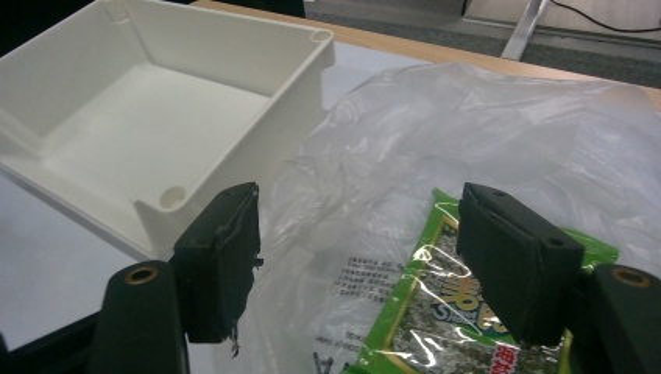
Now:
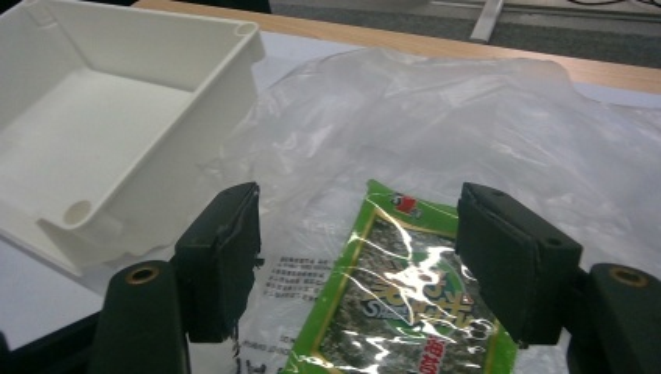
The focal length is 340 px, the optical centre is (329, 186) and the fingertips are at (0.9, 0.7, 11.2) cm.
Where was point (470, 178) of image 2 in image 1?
[531, 193]
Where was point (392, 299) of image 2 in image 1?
[461, 304]
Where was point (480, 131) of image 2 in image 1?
[555, 149]
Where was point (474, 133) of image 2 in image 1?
[548, 150]
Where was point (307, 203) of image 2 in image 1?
[372, 206]
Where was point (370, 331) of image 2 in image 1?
[439, 332]
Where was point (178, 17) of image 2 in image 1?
[254, 21]
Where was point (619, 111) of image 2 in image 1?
out of view
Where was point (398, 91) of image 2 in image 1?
[473, 105]
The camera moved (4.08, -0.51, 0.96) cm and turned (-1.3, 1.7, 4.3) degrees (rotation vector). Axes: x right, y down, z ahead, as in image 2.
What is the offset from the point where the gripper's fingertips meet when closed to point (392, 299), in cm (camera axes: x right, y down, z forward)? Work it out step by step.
In image 1: (461, 304)
Lens distortion: small
With the camera's turn undone = (461, 304) rotated by (1.3, -1.7, -4.3) degrees = (457, 285)
Parallax in x = 457 − 392 = 65 px
Pixels from centre = 457 − 329 = 128 px
Depth = (focal length × move right − pixels from centre × move ahead) / parallax = (340 × 4.08 − 128 × 0.96) / 65 = (1387.2 − 122.88) / 65 = 1264.32 / 65 = 19.5 cm
Right of the camera = (x − centre x) × depth / focal length = (392 − 329) × 19.5 / 340 = 3.6 cm
Down from the camera = (y − centre y) × depth / focal length = (299 − 186) × 19.5 / 340 = 6.5 cm
From the fingertips = (right, down, depth) − fingertips = (3.6, 6.5, 19.5) − (0.9, 0.7, 11.2) = (2.7, 5.8, 8.3) cm
Would closing now pinch that exact spot? no
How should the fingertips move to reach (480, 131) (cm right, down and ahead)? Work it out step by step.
In image 1: (555, 149)
Lens distortion: small
With the camera's turn undone = (555, 149) rotated by (1.3, -1.7, -4.3) degrees = (538, 126)
Parallax in x = 538 − 480 = 58 px
Pixels from centre = 538 − 329 = 209 px
Depth = (focal length × move right − pixels from centre × move ahead) / parallax = (340 × 4.08 − 209 × 0.96) / 58 = (1387.2 − 200.64) / 58 = 1186.56 / 58 = 20.5 cm
Right of the camera = (x − centre x) × depth / focal length = (480 − 329) × 20.5 / 340 = 9.1 cm
Down from the camera = (y − centre y) × depth / focal length = (131 − 186) × 20.5 / 340 = -3.3 cm
From the fingertips = (right, down, depth) − fingertips = (9.1, -3.3, 20.5) − (0.9, 0.7, 11.2) = (8.2, -4.0, 9.3) cm
Would closing now pinch that exact spot? no
